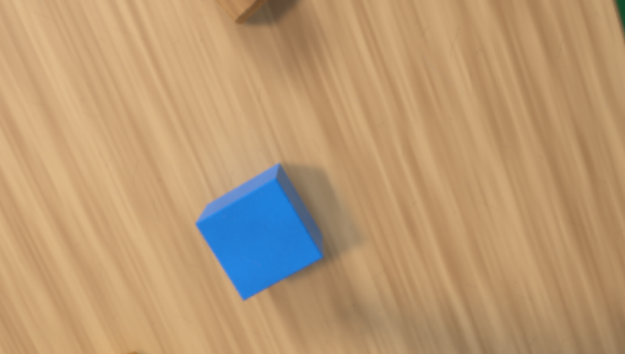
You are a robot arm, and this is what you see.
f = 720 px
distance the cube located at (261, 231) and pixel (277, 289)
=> My estimate is 5.5 cm.
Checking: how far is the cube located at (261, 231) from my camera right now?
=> 29.6 cm from the camera.
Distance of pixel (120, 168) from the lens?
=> 33.1 cm, roughly.
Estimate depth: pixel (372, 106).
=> The camera is 32.7 cm from pixel (372, 106).
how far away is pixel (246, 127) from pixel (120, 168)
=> It comes to 6.2 cm.
